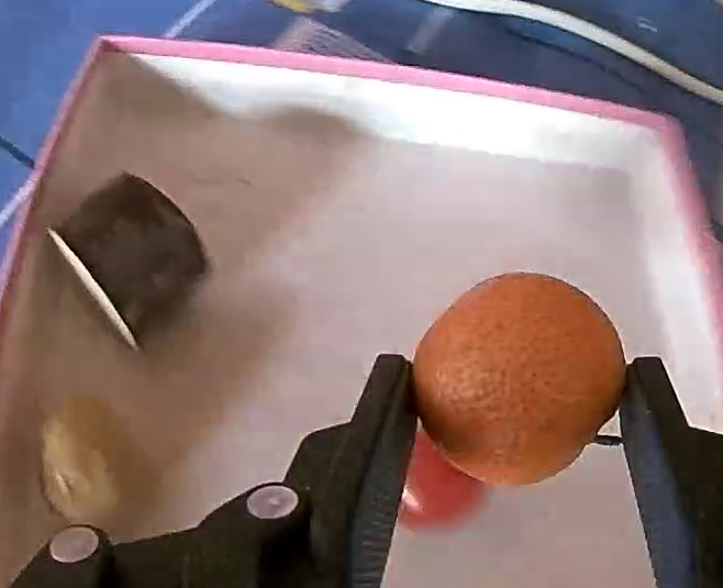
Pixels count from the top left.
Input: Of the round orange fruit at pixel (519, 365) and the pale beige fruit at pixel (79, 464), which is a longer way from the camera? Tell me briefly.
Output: The farther one is the pale beige fruit.
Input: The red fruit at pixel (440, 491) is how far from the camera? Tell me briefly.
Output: I'd estimate 15.2 centimeters.
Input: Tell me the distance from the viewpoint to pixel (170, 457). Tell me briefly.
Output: Estimated at 16.5 centimeters.
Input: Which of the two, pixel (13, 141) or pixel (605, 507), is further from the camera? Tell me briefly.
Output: Pixel (13, 141) lies farther out.
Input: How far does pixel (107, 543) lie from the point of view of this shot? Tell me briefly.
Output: Close to 7.9 centimeters.
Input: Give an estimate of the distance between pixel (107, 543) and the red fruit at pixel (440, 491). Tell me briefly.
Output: Just about 9.0 centimeters.
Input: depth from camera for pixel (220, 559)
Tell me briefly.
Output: Approximately 7.3 centimeters.
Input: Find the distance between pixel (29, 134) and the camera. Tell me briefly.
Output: It's 20.5 centimeters away.
